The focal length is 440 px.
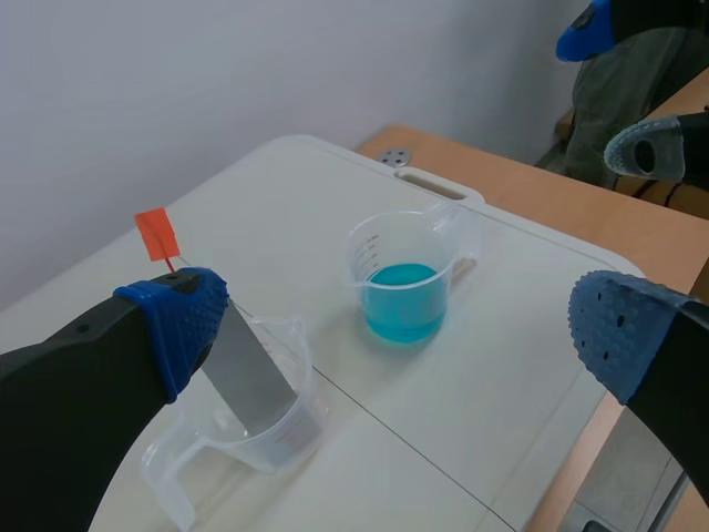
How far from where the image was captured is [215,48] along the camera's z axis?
0.701 m

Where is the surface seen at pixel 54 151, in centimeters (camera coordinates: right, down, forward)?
(-42.1, -17.1, 59.8)

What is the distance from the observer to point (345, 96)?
0.950 m

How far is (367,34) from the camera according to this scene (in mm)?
925

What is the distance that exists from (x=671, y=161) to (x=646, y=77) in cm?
110.6

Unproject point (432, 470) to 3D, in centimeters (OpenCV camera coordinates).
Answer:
(5.4, 14.2, 31.4)

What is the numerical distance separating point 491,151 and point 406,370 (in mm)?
1397

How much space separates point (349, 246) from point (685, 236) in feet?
2.088

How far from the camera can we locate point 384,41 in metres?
0.968

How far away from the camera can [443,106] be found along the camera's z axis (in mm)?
1238

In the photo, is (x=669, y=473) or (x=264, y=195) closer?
(x=264, y=195)

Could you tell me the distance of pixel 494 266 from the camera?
43.6 centimetres

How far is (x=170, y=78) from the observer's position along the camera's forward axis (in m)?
0.669

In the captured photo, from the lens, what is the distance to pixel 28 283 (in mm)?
640

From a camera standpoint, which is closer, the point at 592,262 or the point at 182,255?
the point at 592,262

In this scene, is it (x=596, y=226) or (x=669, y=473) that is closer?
(x=596, y=226)

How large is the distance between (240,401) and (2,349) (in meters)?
0.330
